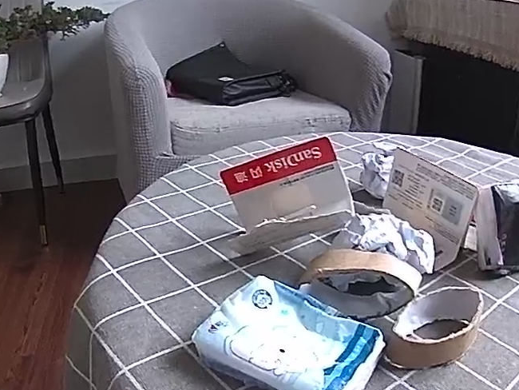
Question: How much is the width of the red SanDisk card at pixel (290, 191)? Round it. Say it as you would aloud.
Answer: Seven centimetres

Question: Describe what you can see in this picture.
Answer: A round table with a grey checked cloth holds a blue and white soft pack, two cardboard rings, crumpled paper and some packaging, with a grey armchair behind it.

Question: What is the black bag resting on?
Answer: The black bag is on the seat of the grey armchair.

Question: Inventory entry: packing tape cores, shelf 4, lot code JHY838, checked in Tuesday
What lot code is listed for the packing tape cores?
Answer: JHY838

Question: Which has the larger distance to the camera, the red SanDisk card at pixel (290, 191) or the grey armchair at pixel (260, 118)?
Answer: The grey armchair

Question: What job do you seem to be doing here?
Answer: Possibly clearing litter off a table

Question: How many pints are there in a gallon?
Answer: There are 8 pints in a gallon.

